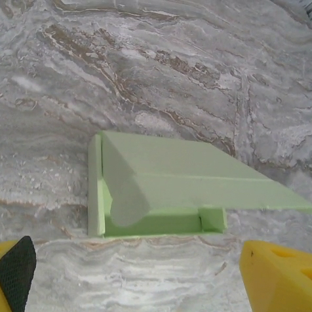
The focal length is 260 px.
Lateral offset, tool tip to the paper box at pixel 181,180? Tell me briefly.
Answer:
Close to 3 centimetres right.
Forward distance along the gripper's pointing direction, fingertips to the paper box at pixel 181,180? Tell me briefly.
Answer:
Approx. 10 centimetres.
